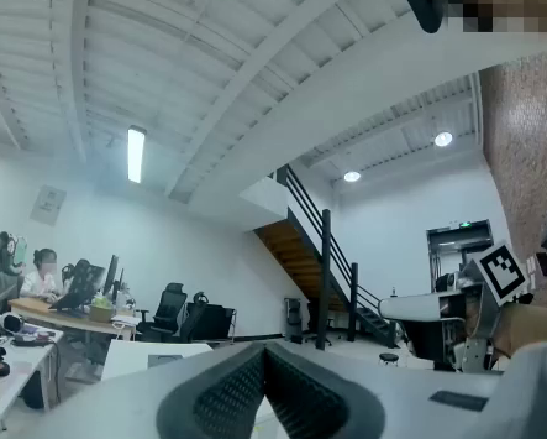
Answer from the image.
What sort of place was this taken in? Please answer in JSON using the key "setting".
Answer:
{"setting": "indoor office or workshop"}
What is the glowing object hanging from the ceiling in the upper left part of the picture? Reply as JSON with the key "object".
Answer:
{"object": "rectangular ceiling light"}
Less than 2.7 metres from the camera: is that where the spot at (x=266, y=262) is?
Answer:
Nope.
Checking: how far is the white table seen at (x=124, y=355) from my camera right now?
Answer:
Around 0.72 metres.
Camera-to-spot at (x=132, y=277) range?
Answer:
Around 3.27 metres.
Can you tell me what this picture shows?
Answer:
It is a wide-angle view past a dark two-fingered gripper into a high-ceilinged white room with desks, office chairs, a person seated at the left, a staircase with black railings, and a black-and-white square marker on the right.
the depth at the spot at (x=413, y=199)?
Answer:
Around 7.12 metres.
